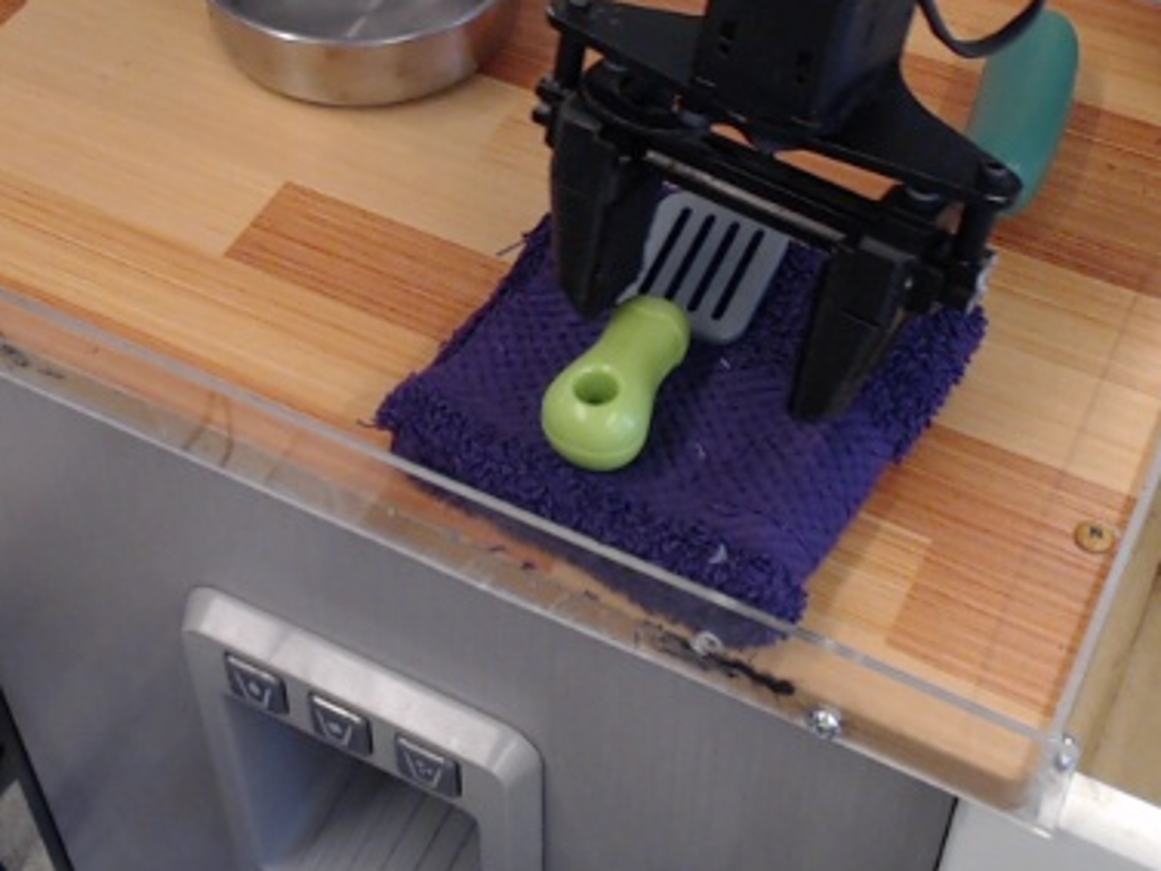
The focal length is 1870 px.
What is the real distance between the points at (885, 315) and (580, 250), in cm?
6.9
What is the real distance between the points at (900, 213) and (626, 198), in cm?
6.5
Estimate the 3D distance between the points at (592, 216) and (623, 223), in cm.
1.4
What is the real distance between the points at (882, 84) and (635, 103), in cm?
5.1
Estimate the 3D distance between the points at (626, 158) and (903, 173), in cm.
5.9
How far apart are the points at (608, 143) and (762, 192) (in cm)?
3.3
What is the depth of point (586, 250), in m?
0.399
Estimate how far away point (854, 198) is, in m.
0.375
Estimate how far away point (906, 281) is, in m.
0.359
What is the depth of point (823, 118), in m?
0.357
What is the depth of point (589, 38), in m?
0.382
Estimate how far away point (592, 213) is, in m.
0.392
